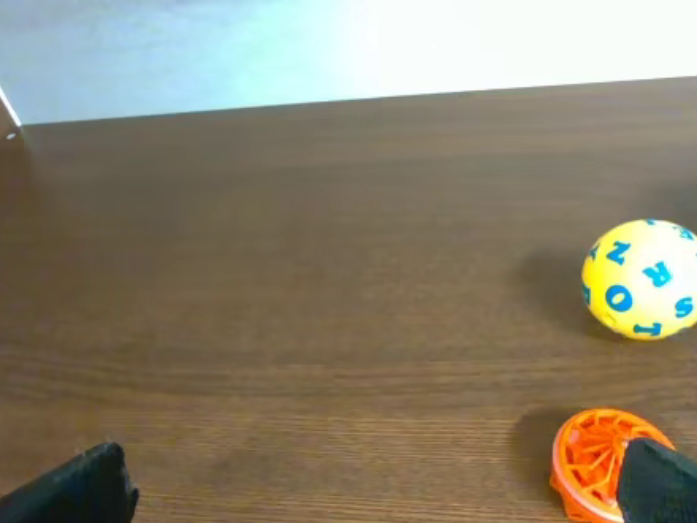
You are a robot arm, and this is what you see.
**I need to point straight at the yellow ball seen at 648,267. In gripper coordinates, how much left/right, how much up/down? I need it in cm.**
Go 13.3 cm right and 3.1 cm down.

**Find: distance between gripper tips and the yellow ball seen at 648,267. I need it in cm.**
The yellow ball seen at 648,267 is 21.1 cm away.

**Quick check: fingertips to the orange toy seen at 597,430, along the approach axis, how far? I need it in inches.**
Approximately 4.2 in.

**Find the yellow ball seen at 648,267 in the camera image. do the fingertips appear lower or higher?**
The fingertips are lower in the camera image.

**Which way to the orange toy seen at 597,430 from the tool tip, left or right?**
Right, I think.

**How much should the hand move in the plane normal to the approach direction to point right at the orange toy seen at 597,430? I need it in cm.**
Move 9.6 cm right and 8.5 cm down.

